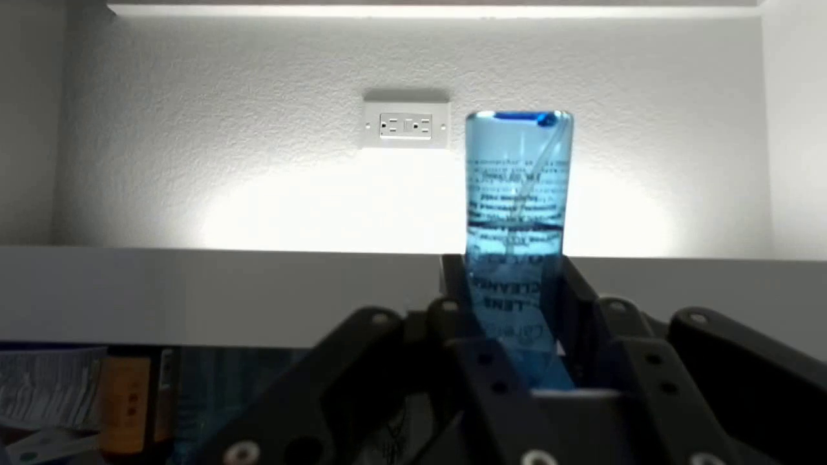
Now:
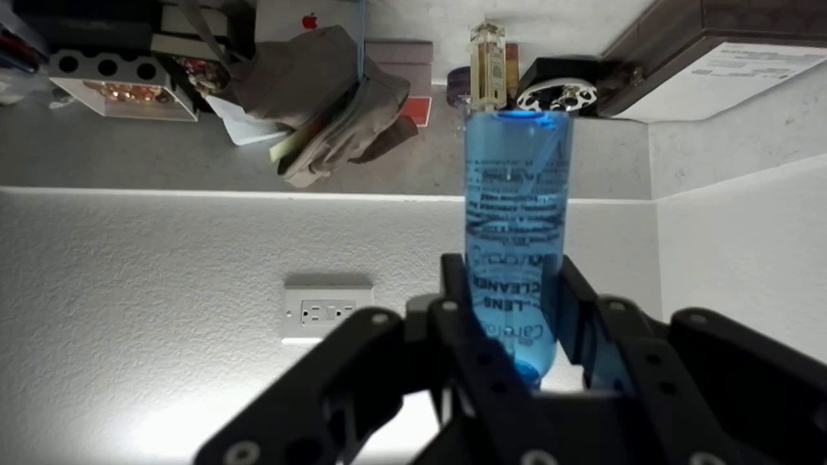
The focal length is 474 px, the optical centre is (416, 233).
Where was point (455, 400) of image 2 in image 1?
on the gripper
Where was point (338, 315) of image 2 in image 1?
[416, 128]
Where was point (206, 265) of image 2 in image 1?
[291, 81]
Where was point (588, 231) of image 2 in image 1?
[681, 48]
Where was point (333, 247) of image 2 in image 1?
[411, 63]
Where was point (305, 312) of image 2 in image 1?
[383, 124]
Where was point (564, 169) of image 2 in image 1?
moved
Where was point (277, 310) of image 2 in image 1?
[356, 124]
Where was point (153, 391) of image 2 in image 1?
[244, 194]
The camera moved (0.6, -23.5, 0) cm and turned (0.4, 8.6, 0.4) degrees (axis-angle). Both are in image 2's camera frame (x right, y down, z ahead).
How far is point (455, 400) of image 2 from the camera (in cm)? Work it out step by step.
Match in image 1: it moves with the camera, so can't triangulate
Estimated depth ≈ 9.7 cm
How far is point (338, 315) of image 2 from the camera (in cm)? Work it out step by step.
Match in image 1: (416, 128)
Lens distortion: small
Corrected for the turn = (416, 128) rotated by (-0.4, -8.6, -0.4) degrees = (344, 131)
Parallax in y = 131 − 315 = -184 px
Pixels from centre = 131 − 233 = -102 px
Depth = (focal length × move down − pixels from centre × move ahead) ÷ parallax = (474 × (-23.5) − (-102) × 0) ÷ (-184) = (-11139 − 0) ÷ (-184) = -11139 ÷ (-184) = 60.5 cm
